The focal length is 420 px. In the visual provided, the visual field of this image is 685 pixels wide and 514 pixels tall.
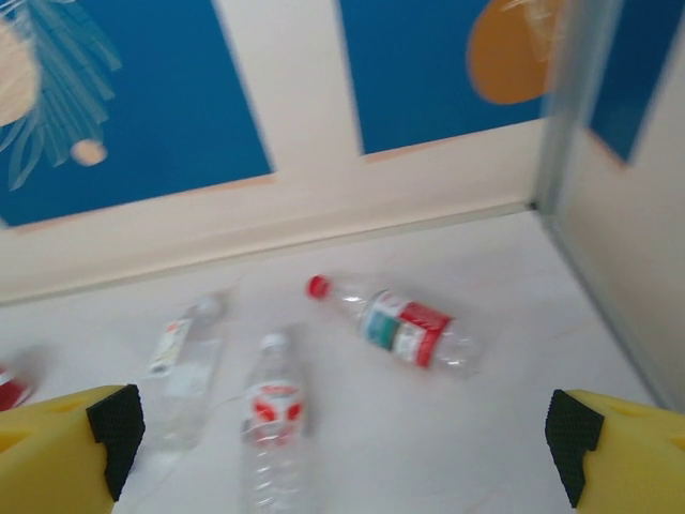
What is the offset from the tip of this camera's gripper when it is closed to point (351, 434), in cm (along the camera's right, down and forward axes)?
(1.1, 15.6, 35.4)

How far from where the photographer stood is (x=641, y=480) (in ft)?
0.221

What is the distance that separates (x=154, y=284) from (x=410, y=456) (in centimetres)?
46.6

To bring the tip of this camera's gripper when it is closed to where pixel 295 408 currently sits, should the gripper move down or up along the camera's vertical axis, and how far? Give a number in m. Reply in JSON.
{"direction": "down", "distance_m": 0.120}

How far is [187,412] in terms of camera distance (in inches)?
19.67

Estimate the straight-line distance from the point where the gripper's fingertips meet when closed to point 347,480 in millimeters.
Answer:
376

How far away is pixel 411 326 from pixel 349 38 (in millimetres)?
331

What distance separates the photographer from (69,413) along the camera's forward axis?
0.247 ft

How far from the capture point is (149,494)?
443mm

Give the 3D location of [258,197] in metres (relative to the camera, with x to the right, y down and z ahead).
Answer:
(-0.121, -0.088, 0.619)

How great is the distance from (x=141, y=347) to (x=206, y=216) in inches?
8.16

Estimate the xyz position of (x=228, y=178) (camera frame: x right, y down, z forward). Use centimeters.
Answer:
(-15.7, -11.1, 59.1)

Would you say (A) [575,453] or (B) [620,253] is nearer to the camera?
(A) [575,453]

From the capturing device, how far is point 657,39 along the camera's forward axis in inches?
15.43

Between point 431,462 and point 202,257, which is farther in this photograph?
point 202,257

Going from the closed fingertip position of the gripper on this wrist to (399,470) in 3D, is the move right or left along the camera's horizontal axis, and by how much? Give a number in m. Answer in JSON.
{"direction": "right", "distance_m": 0.058}

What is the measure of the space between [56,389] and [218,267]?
0.270m

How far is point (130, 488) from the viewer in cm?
45.0

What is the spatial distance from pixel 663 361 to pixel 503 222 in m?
0.262

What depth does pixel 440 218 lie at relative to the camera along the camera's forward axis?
66.2cm

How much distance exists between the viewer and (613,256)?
0.522 metres

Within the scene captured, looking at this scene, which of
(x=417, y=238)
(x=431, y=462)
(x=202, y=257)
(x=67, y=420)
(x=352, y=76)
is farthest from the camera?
(x=202, y=257)

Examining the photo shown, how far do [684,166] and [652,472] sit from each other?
43.9 centimetres

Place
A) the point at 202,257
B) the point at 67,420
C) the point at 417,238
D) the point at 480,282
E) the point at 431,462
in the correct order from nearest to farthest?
the point at 67,420 → the point at 431,462 → the point at 480,282 → the point at 417,238 → the point at 202,257

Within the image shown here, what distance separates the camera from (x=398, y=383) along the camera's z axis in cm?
47.8

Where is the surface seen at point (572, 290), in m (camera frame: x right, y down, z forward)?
(0.289, 0.042, 0.521)

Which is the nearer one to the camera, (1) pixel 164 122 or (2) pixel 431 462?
(2) pixel 431 462
